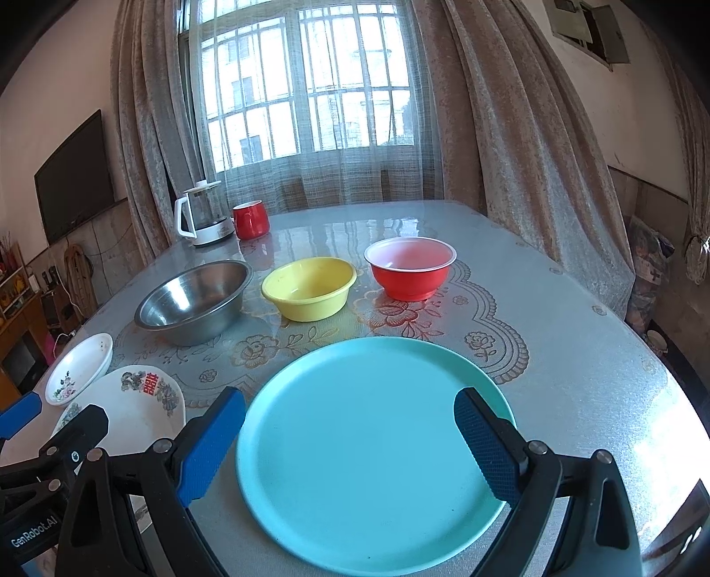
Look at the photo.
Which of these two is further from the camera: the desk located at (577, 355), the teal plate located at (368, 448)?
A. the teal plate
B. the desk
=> B
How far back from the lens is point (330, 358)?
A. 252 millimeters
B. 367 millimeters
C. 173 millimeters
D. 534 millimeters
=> A
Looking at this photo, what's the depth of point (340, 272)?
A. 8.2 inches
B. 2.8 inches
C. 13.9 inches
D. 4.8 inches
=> C
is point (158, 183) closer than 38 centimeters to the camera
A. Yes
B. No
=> B
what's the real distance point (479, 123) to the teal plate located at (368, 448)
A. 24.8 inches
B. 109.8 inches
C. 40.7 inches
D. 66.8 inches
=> C
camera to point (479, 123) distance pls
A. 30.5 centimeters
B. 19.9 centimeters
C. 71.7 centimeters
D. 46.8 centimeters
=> C
